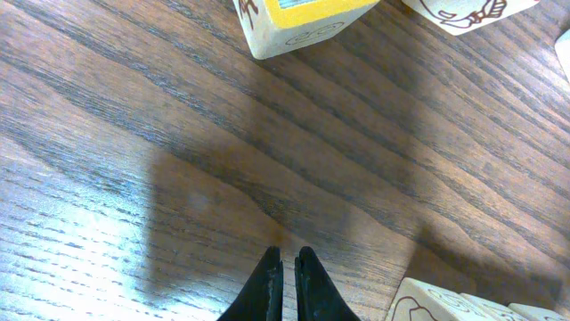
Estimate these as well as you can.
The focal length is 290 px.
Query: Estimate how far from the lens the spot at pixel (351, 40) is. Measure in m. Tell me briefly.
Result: In camera coordinates, the spot at pixel (351, 40) has a depth of 0.101 m.
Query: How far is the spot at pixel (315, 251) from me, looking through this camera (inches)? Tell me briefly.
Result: From the lens, the spot at pixel (315, 251) is about 4.2 in away.
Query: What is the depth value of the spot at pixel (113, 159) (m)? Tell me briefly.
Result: The spot at pixel (113, 159) has a depth from the camera of 0.086 m.
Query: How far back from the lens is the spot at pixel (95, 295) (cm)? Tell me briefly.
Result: Along the camera's viewing axis, the spot at pixel (95, 295) is 8.9 cm out.
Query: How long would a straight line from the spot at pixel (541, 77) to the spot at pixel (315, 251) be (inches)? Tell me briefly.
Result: The spot at pixel (541, 77) and the spot at pixel (315, 251) are 4.8 in apart.
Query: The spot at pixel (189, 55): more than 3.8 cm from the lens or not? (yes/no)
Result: Yes
